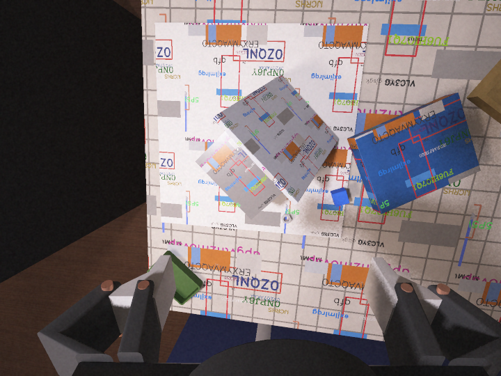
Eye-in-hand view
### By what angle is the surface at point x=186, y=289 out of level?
0 degrees

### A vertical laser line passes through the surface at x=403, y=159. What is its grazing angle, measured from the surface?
78 degrees

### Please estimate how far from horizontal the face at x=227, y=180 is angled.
0 degrees

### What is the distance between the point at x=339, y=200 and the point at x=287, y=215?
7.5 cm

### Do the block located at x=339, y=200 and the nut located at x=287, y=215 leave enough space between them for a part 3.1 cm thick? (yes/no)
yes

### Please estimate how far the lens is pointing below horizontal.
75 degrees

